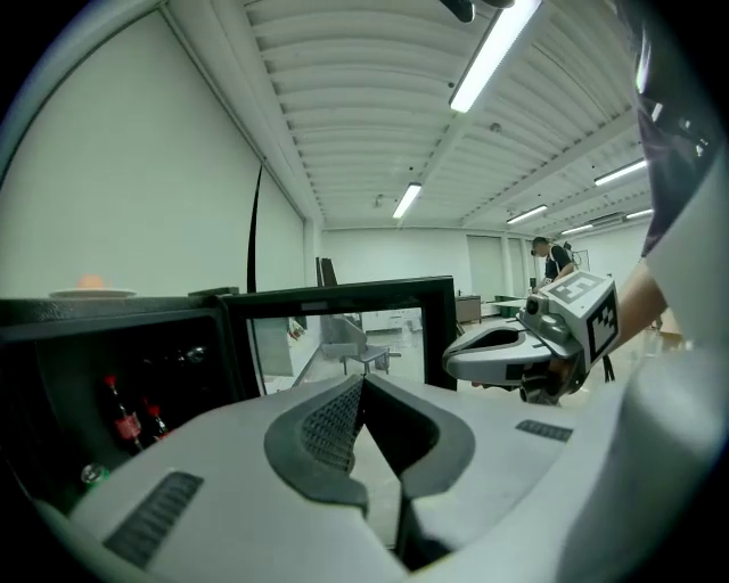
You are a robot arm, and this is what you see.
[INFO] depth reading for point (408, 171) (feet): 8
